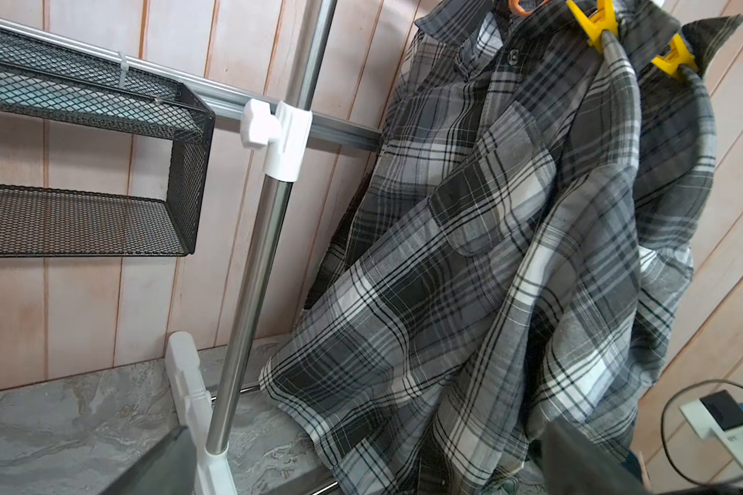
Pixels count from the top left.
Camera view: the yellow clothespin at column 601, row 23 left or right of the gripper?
right
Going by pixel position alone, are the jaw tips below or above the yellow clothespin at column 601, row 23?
below
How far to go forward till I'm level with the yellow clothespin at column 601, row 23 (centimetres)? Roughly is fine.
roughly 23 cm
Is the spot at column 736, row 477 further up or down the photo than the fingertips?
down
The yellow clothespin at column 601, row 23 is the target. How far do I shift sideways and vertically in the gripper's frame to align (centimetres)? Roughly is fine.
17 cm right, 10 cm up
